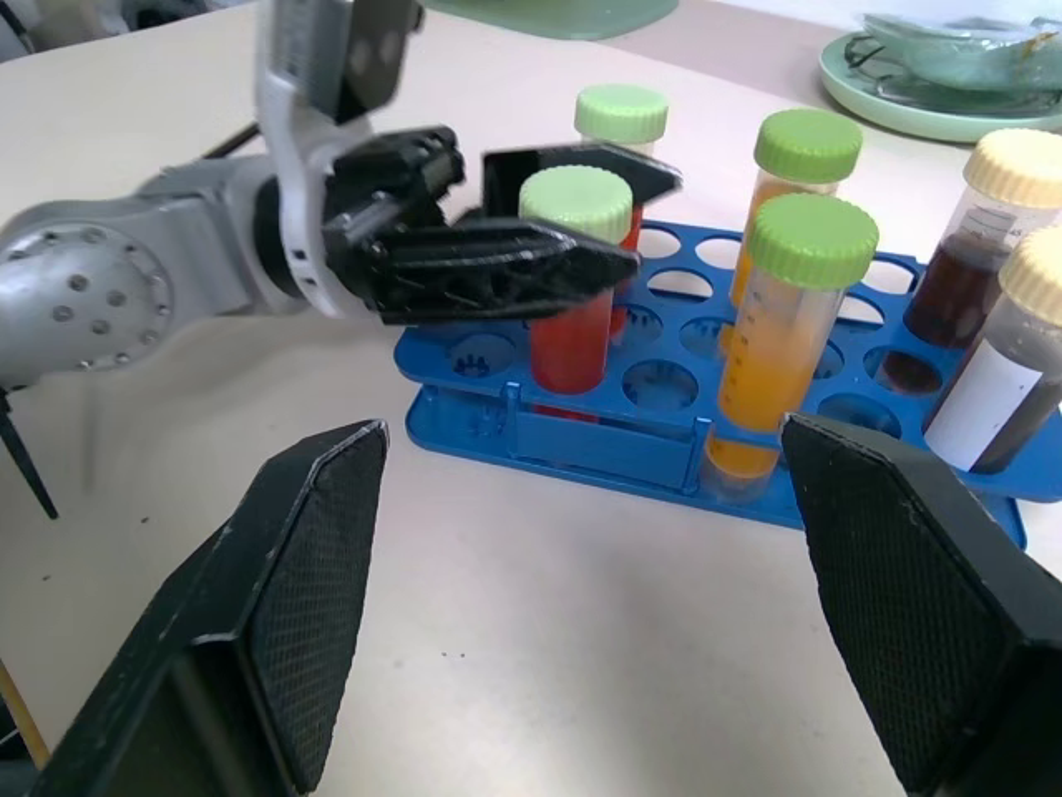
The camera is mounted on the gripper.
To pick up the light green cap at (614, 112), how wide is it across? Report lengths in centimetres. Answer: roughly 3.2 cm
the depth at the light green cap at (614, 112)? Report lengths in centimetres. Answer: roughly 23.0 cm
